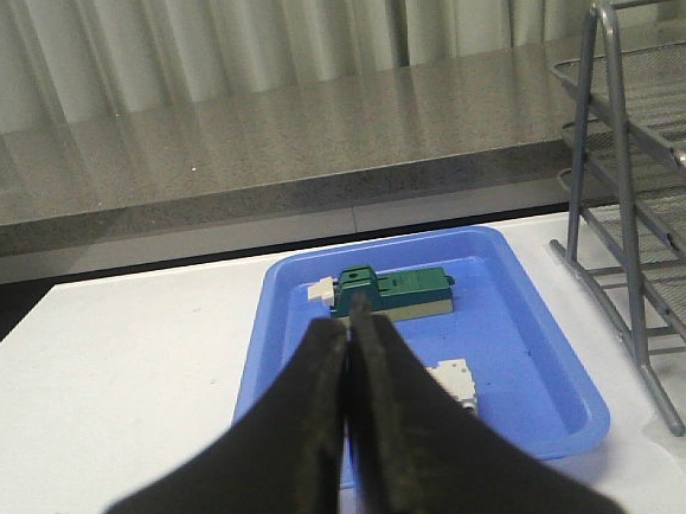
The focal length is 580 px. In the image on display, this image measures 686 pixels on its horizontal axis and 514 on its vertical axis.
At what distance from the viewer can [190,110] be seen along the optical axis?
3.899 ft

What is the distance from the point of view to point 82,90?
1.28 m

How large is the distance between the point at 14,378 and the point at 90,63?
88.7 cm

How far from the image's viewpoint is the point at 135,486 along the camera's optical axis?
1.473ft

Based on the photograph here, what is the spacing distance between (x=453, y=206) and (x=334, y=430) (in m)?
0.65

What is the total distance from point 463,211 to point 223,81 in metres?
0.74

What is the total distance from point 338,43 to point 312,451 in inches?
47.11

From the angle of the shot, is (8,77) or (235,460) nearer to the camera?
(235,460)

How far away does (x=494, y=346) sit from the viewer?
50.5cm

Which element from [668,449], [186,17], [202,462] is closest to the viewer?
[202,462]

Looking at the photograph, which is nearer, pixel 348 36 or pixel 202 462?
pixel 202 462

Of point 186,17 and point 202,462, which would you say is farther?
point 186,17

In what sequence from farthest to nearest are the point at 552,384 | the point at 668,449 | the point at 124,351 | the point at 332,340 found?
the point at 124,351, the point at 552,384, the point at 668,449, the point at 332,340

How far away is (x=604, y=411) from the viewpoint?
38.5cm

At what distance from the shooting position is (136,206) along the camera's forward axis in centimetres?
72.4

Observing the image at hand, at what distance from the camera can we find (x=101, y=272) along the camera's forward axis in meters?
0.78

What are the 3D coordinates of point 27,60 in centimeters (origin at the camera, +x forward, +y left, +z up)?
(128.9, 70.6, 43.9)

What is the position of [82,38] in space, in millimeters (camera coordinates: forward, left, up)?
(1245, 566, 475)

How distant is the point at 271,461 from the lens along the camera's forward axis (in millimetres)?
71

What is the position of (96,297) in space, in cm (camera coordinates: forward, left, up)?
(73.3, 30.6, -5.0)

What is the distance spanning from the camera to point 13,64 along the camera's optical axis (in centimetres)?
127.7

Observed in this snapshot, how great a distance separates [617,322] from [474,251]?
0.19 m

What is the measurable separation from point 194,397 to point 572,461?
312mm
